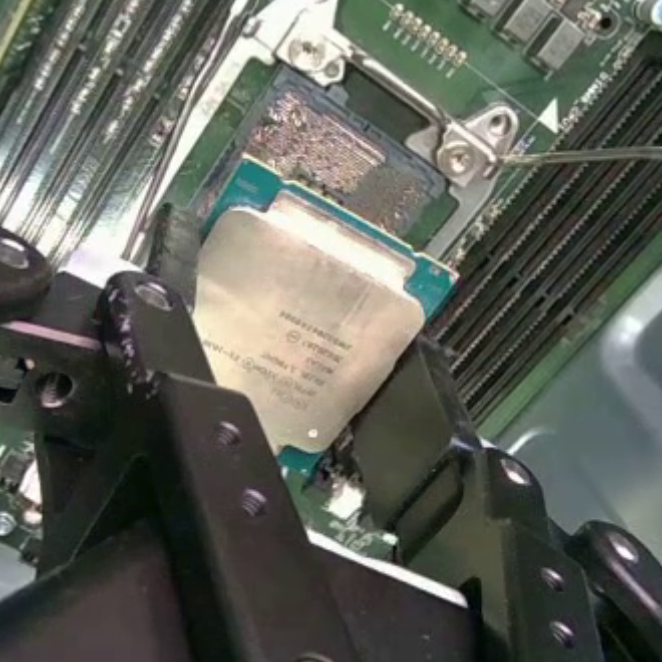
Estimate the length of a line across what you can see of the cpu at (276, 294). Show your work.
True span ≈ 4.3 cm
Edge pixels: (204, 238), (384, 379)
Apparent span = sqrt((384 - 204)^2 + (379 - 238)^2) = 229 px
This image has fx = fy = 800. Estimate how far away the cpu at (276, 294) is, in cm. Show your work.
Distance from the camera = focal length * true span / apparent span = 800 * 4.3 / 229 = 15.0 cm
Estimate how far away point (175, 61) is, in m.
0.191
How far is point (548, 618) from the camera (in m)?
0.086
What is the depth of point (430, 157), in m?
0.202
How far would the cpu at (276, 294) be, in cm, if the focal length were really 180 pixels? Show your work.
Distance from the camera = focal length * true span / apparent span = 180 * 4.3 / 229 = 3.4 cm
